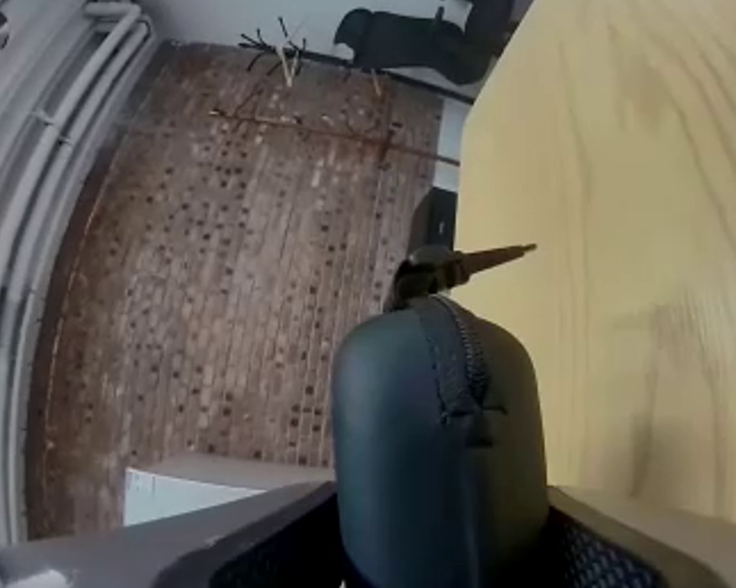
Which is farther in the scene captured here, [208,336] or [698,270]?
[208,336]

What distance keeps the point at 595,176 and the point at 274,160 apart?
220.3 centimetres

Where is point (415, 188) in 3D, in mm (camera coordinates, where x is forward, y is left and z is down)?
(2199, -299, -699)

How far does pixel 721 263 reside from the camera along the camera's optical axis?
82 millimetres

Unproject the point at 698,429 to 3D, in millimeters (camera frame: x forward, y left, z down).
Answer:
(80, -112, 47)

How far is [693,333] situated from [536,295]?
116 mm

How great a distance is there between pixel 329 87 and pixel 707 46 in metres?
2.637

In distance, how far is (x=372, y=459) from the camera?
7.4cm

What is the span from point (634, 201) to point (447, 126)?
256.1cm

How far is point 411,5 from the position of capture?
1729 millimetres

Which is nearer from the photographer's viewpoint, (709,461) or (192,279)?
(709,461)

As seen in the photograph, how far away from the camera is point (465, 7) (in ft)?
5.357

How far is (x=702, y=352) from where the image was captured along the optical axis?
8.5cm

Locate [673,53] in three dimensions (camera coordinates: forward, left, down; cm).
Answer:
(10.3, -13.6, -11.8)

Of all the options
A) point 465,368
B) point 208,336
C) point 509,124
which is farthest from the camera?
point 208,336

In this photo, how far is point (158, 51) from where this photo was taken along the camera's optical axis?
2189 millimetres

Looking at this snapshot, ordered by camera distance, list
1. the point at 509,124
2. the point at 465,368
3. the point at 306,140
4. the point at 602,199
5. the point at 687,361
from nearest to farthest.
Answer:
1. the point at 465,368
2. the point at 687,361
3. the point at 602,199
4. the point at 509,124
5. the point at 306,140

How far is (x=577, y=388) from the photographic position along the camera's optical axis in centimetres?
14.9

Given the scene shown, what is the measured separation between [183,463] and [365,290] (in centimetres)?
125.8

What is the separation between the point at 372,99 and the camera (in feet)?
7.645

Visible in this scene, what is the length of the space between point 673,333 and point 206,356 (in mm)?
1974

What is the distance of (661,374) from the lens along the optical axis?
101mm

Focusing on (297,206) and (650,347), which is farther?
(297,206)
